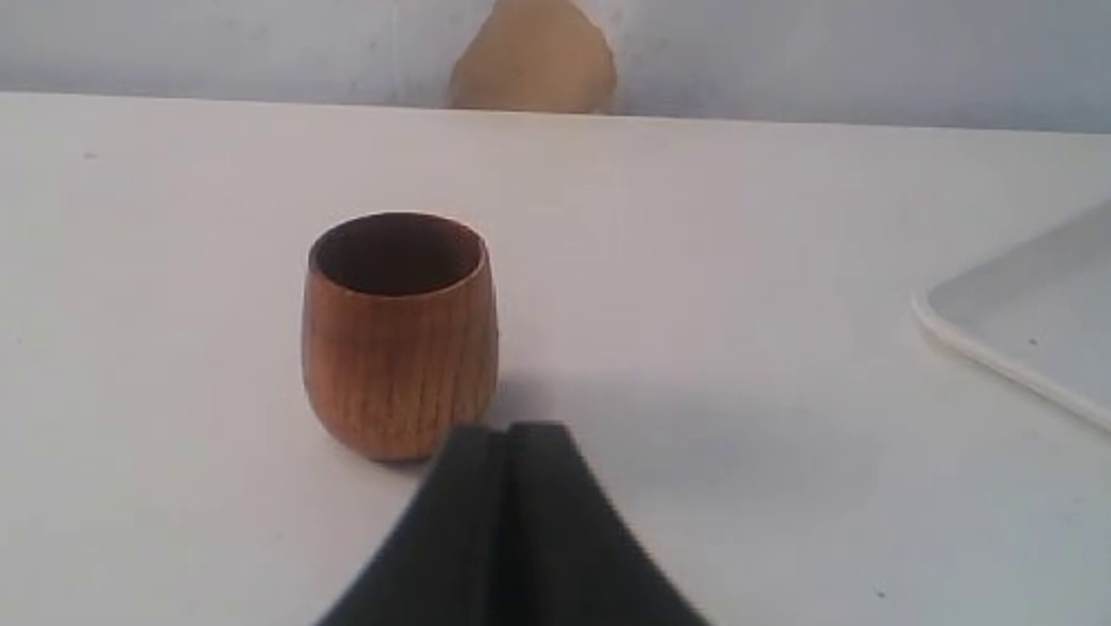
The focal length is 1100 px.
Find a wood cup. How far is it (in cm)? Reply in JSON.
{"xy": [399, 334], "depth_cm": 37.5}
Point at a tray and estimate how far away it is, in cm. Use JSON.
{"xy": [1087, 309], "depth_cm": 51.6}
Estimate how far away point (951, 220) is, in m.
0.60
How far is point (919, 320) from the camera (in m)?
0.51
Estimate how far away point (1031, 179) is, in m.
0.65
